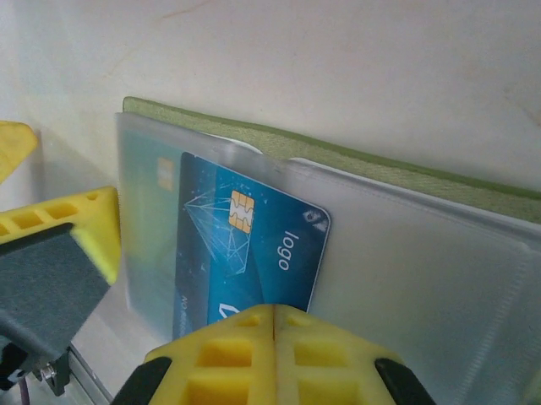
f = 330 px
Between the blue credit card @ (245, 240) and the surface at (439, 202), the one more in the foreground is the surface at (439, 202).
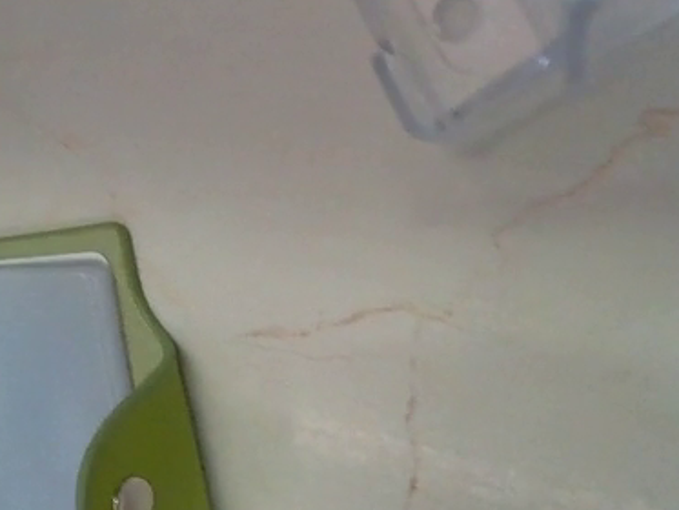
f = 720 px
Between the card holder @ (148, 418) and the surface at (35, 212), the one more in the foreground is the card holder @ (148, 418).
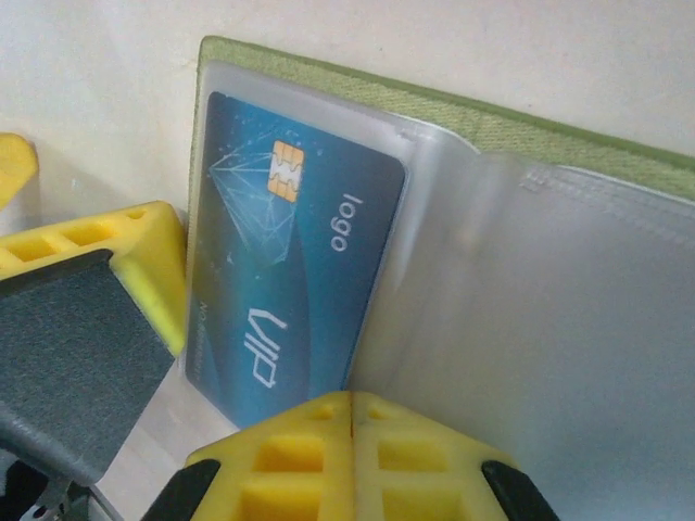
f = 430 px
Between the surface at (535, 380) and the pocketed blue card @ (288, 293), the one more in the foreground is the surface at (535, 380).
